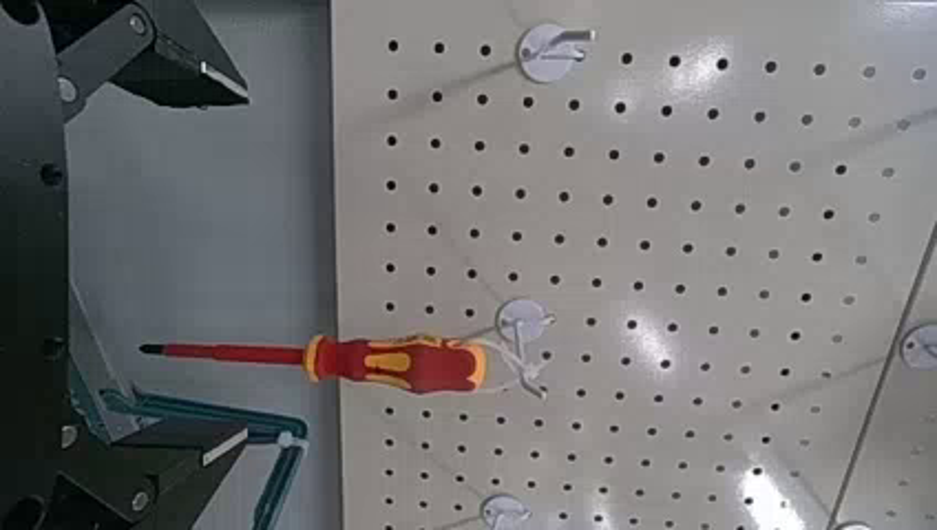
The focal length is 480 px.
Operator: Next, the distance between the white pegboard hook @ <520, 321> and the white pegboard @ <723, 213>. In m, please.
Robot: Approximately 0.153 metres.
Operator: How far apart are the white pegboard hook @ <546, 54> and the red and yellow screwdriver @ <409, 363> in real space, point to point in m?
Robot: The distance is about 0.203 metres.
